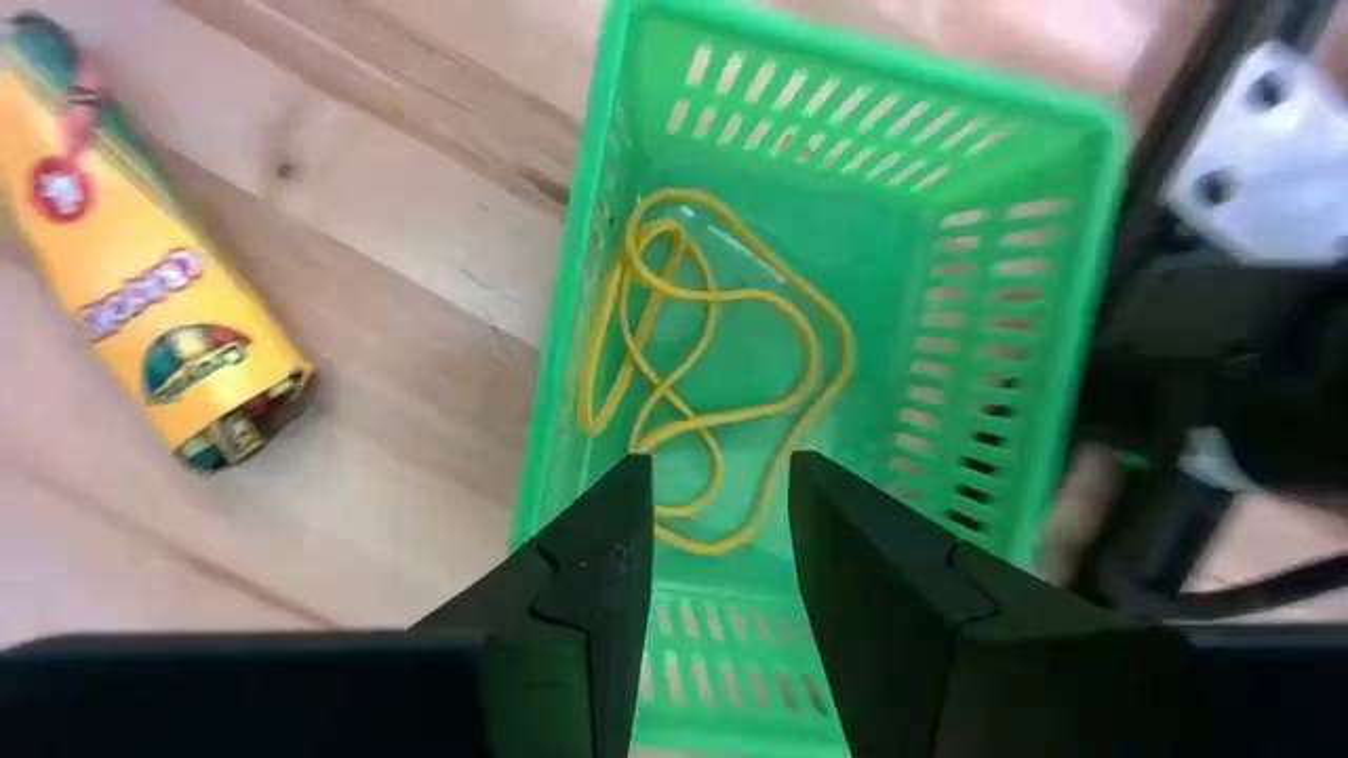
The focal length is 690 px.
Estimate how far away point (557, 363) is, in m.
0.13
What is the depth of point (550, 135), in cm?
18.4
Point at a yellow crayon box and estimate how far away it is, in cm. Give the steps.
Position in the image: (199, 354)
Edge pixels: (55, 293), (177, 203)
Span in pixels = sqrt((177 - 55)^2 + (293 - 203)^2) = 152 px
Real span: about 3.5 cm
Depth = focal length * real span / span in pixels = 690 * 3.5 / 152 = 15.9 cm
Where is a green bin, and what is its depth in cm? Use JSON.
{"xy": [915, 169], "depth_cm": 17.9}
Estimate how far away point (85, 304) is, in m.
0.16
